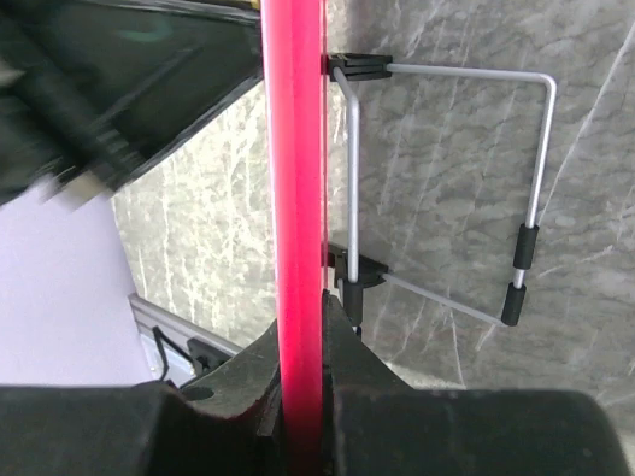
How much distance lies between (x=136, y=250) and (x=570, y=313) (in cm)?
61.5

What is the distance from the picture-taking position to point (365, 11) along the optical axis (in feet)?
0.984

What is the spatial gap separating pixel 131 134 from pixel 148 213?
1.561 feet

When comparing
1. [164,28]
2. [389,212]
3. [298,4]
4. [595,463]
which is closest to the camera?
[595,463]

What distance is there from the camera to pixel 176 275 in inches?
25.46

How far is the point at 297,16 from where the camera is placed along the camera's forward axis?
0.058 m

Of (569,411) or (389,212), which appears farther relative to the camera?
(389,212)

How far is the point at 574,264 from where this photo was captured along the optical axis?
259 mm

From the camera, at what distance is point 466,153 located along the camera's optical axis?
28.3 centimetres

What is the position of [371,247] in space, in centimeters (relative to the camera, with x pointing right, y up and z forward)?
(4.2, -0.8, 36.6)

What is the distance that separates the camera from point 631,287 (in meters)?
0.240

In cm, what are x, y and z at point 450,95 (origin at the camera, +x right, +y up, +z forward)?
(7.8, 8.4, 27.8)

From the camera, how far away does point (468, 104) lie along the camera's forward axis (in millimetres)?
272

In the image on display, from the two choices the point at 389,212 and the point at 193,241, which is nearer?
the point at 389,212

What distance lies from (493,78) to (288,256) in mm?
231

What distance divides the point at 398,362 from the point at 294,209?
347mm

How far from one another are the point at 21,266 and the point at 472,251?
659 millimetres

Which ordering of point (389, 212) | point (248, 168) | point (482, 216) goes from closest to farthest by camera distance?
1. point (482, 216)
2. point (389, 212)
3. point (248, 168)

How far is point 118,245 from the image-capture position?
2.567ft

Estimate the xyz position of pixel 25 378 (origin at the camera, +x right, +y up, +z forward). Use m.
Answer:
(-0.442, -0.214, 0.722)

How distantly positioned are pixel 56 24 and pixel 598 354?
1.008ft

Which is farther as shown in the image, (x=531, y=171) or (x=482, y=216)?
(x=482, y=216)

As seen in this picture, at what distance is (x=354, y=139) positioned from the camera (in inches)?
12.75
